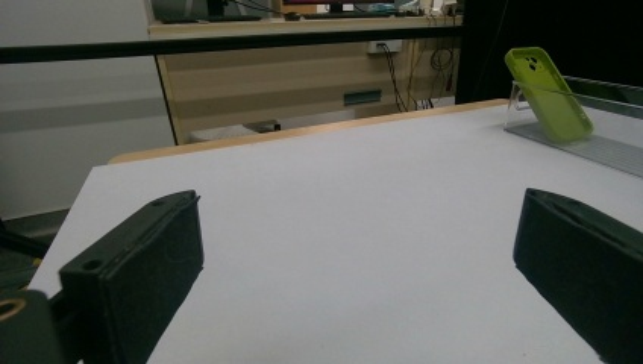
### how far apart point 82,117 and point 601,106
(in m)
1.516 m

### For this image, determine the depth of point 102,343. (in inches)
2.3 in

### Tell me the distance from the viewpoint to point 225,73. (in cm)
139.5 cm

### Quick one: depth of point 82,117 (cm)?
124.4 cm

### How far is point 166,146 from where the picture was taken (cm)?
141.4 cm

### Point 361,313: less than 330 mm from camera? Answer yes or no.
yes

